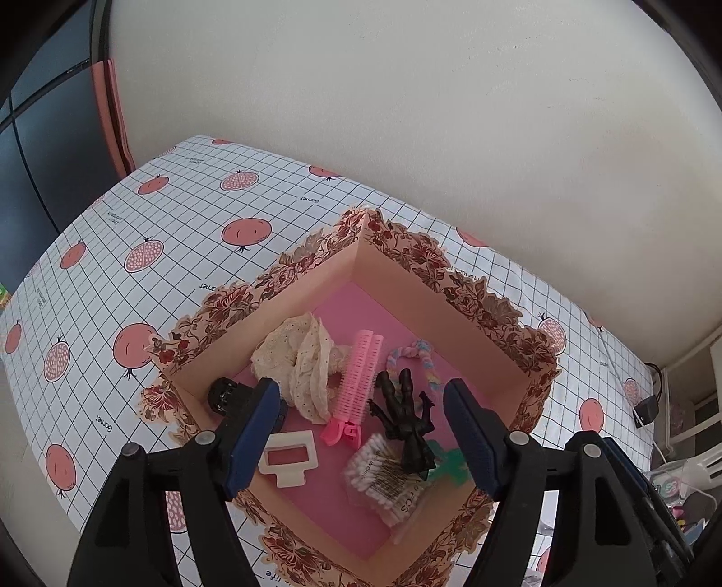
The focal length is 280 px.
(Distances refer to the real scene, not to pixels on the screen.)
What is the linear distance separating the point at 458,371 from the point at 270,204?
1.150 ft

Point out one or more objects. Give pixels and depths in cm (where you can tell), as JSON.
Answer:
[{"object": "black figurine", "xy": [406, 420], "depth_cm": 21.7}, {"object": "pink hair roller clip", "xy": [359, 384], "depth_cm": 22.5}, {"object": "cream lace scrunchie", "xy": [303, 361]}, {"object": "black clip", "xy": [224, 395], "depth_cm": 21.0}, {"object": "cable", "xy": [661, 378]}, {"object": "square box", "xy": [479, 294], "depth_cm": 21.3}]

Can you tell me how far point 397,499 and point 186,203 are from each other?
493 millimetres

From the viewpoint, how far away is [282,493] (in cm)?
19.2

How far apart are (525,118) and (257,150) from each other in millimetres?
491

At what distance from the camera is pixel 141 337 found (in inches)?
9.77

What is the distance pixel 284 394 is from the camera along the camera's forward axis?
0.223 meters

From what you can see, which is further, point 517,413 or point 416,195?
point 416,195

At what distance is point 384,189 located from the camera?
0.454m

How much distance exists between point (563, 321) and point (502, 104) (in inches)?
13.99

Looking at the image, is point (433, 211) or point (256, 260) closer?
point (256, 260)

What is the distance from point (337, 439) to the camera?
0.206 metres

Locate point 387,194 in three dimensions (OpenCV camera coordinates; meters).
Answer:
(0.047, -0.195, 0.450)

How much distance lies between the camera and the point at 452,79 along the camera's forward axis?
261 millimetres

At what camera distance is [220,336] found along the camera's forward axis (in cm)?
18.8

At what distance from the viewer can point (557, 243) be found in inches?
14.08

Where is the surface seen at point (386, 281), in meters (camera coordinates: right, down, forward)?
(0.026, -0.027, 0.283)

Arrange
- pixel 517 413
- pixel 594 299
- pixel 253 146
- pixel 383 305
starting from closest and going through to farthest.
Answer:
1. pixel 517 413
2. pixel 383 305
3. pixel 594 299
4. pixel 253 146
